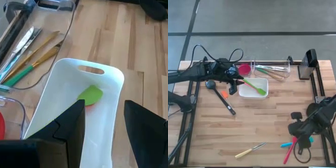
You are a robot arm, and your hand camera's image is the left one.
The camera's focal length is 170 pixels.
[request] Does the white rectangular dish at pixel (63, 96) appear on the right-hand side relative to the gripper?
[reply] No.
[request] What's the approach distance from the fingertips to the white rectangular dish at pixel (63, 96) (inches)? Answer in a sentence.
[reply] Only counting the approach direction, the white rectangular dish at pixel (63, 96) is forward of the fingertip plane by 9.3 inches.
